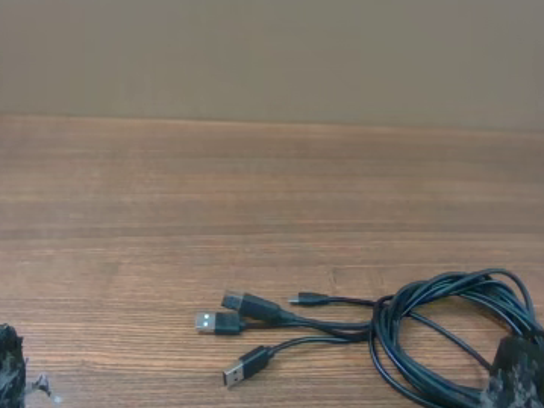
<question>Looking at the image, is the coil at [455, 340] situated on the gripper's left or right? Tell me briefly.</question>
<answer>Easy: right.</answer>
<question>Forward distance along the tool axis, fingertips to the coil at [455, 340]? Tell me briefly.</question>
<answer>Something like 174 mm.</answer>
